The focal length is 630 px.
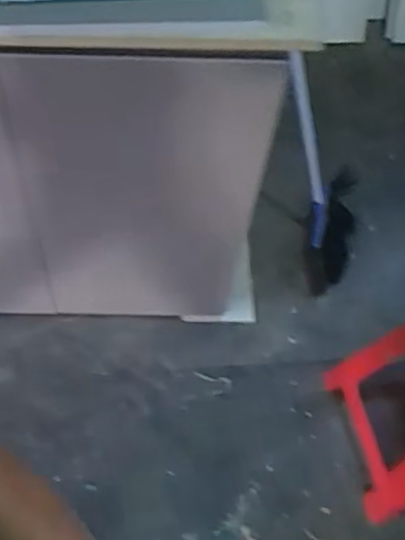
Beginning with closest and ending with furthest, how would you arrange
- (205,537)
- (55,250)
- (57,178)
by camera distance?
(57,178) < (55,250) < (205,537)

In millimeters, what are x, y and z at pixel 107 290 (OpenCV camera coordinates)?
(-202, 42, 1326)

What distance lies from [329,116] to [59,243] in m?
1.126

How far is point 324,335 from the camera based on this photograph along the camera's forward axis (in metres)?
1.556

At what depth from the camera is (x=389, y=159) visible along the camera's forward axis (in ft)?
6.237

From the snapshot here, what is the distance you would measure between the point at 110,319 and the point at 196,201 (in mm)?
608

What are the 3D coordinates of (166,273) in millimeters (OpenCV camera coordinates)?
(-71, 6, 1232)

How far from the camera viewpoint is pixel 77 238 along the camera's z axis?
1123 millimetres

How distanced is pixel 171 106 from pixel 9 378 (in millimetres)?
843

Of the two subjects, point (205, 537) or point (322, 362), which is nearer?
point (205, 537)

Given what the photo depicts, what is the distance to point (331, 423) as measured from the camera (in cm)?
147.6

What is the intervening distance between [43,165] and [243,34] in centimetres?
37.5

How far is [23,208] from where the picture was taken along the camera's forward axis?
1046mm

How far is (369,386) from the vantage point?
151.8 cm

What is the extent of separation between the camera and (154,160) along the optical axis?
0.946 metres

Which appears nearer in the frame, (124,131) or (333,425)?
(124,131)

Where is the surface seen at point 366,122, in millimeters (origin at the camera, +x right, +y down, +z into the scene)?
(505, -459, 1936)

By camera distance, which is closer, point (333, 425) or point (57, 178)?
point (57, 178)

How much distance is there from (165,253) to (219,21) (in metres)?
0.481

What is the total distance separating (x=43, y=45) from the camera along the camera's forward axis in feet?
2.579

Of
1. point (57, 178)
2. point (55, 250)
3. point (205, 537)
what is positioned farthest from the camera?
point (205, 537)

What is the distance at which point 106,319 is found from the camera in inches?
60.74

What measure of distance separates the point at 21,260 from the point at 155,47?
55.9cm
